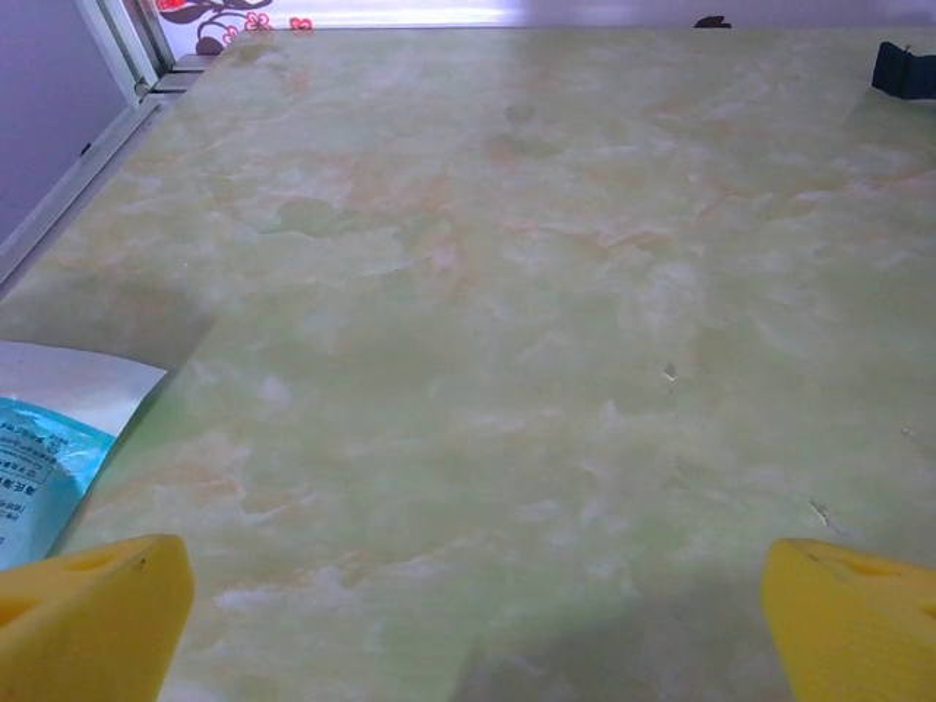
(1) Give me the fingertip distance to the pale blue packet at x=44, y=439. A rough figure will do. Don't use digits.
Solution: Six inches.
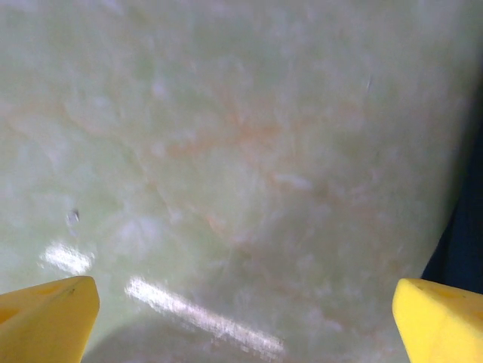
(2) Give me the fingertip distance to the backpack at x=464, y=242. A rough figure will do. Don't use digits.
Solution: Eight inches.
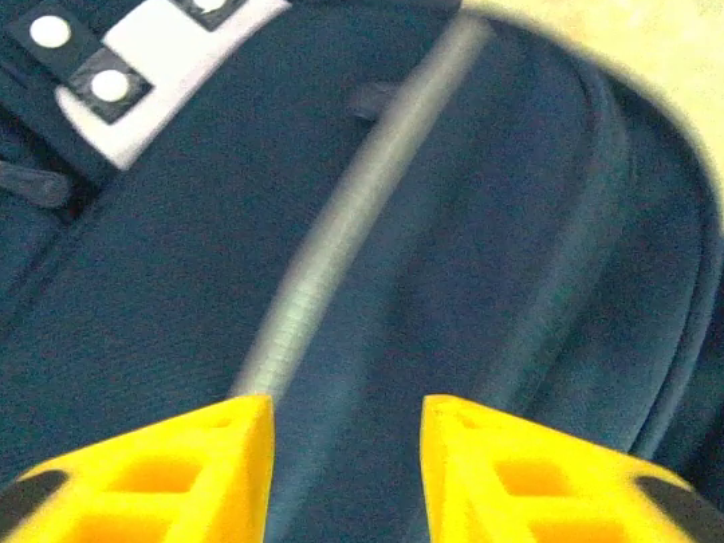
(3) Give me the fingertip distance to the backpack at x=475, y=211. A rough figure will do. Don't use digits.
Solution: Three inches.
